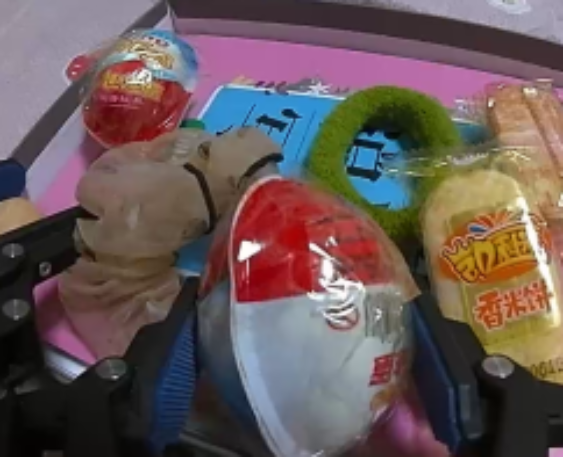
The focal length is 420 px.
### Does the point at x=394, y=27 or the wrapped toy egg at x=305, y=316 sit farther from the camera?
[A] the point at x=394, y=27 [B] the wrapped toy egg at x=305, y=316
A

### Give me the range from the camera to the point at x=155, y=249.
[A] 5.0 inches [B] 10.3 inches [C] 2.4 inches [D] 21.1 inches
A

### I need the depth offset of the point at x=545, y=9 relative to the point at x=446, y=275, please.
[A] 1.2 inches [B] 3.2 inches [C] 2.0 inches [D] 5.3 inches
D

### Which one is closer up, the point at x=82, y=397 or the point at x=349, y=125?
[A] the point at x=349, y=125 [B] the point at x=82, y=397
B

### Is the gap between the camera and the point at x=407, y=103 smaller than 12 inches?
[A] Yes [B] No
A

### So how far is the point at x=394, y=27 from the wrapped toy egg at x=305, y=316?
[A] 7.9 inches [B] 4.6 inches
A

